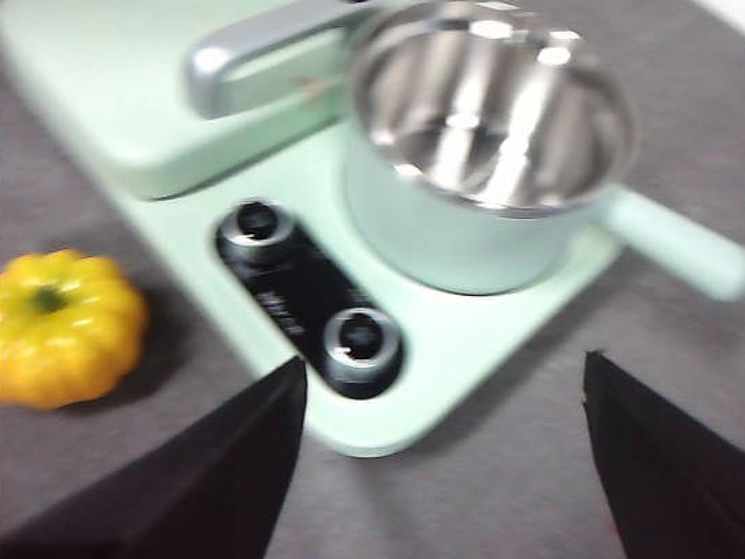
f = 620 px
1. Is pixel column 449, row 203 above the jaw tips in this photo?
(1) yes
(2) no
(1) yes
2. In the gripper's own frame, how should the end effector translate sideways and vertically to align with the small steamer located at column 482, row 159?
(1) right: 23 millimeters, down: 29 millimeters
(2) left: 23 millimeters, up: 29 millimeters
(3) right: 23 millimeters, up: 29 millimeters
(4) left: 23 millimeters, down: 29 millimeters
(1) right: 23 millimeters, down: 29 millimeters
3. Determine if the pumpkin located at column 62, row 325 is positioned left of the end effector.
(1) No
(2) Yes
(2) Yes
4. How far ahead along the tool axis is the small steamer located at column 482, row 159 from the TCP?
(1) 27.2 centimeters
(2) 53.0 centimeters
(1) 27.2 centimeters
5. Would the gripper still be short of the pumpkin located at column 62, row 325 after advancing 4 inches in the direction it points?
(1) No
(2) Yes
(2) Yes
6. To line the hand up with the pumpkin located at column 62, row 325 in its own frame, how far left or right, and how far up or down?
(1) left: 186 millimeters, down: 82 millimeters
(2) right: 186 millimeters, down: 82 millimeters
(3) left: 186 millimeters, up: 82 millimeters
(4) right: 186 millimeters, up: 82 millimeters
(1) left: 186 millimeters, down: 82 millimeters
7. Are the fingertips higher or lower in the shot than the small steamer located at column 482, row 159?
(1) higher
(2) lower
(2) lower
